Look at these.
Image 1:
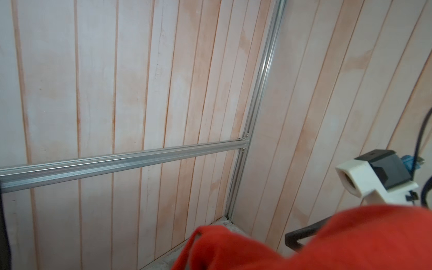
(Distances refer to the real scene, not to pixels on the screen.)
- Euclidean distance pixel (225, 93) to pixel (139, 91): 31.3 centimeters
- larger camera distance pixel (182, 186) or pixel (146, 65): pixel (182, 186)
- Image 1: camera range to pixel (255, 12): 62.4 centimeters
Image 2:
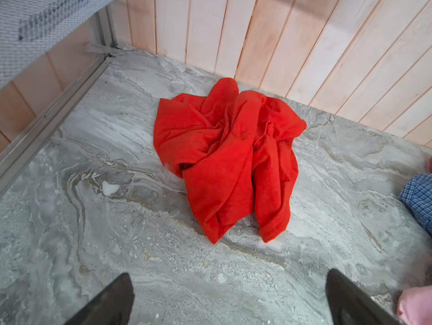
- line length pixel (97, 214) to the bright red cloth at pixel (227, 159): 16.8 centimeters
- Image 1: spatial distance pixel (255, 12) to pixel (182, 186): 62.4 centimeters
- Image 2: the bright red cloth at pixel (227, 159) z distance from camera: 23.5 centimeters
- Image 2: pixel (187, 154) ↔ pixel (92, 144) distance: 15.6 centimeters
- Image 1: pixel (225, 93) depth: 63.9 centimeters
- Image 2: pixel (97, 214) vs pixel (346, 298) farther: pixel (97, 214)
